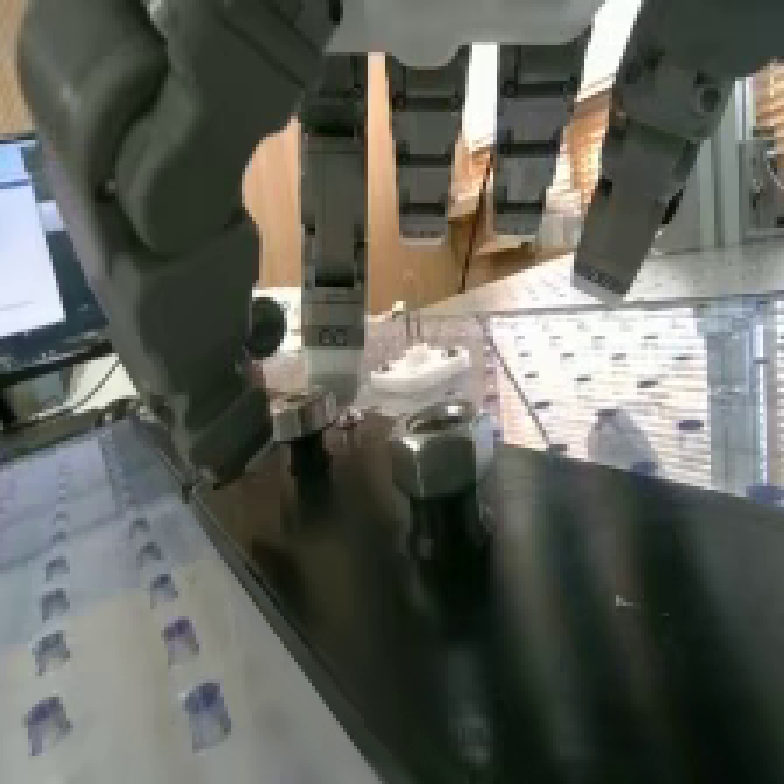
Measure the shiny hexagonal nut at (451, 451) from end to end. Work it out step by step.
Real size ≈ 1.9 cm
Endpoints: (390, 451), (491, 451)
Size in pixels = 491 − 390 = 101 px
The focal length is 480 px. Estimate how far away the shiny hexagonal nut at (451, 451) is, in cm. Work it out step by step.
Distance = focal length × real size / size in pixels = 480 × 1.9 / 101 = 9.0 cm
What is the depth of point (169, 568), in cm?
13.1
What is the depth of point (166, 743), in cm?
7.8
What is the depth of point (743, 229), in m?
0.377
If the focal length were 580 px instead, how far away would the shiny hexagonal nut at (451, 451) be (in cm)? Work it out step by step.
Distance = focal length × real size / size in pixels = 580 × 1.9 / 101 = 10.9 cm
